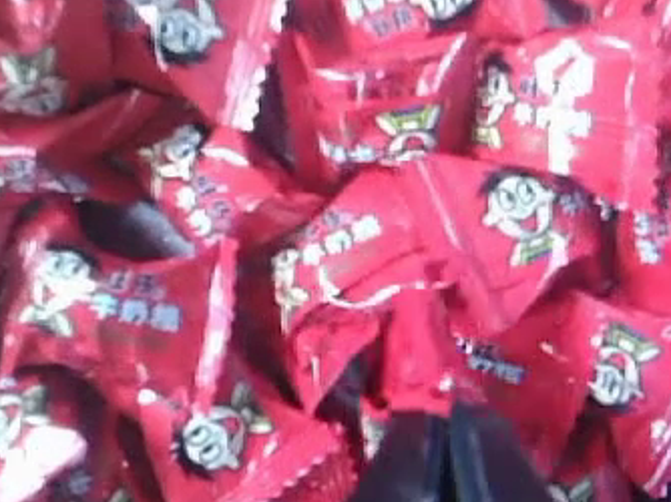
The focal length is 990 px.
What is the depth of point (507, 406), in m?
0.163
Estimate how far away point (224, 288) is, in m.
0.167
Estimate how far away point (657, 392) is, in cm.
16.3
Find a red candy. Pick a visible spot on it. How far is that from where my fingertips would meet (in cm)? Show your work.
Where the fingertips would meet: pixel (448, 477), depth ≈ 12.0 cm
Red candy: pixel (195, 21), depth ≈ 16.7 cm
Forward = object depth - fingertip depth = 16.7 - 12.0 = 4.7 cm
Right of the fingertips ≈ -4.3 cm
Down from the fingertips ≈ -6.4 cm
Total distance = √(forward² + right² + down²) = √(4.7² + (-4.3)² + (-6.4)²) = 9.0 cm
